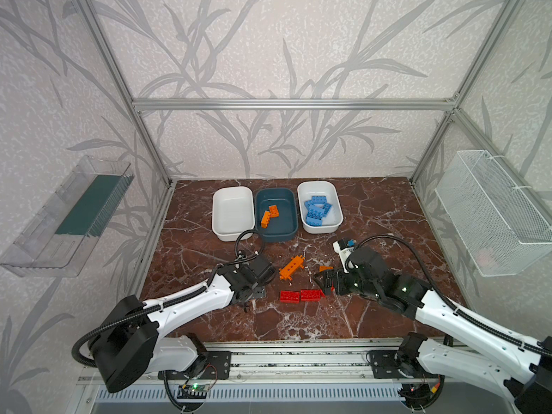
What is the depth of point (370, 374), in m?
0.741
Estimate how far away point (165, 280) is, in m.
0.919
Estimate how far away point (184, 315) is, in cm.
48.5
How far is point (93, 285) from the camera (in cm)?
79.5
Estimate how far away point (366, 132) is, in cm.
108.3
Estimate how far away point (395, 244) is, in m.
1.017
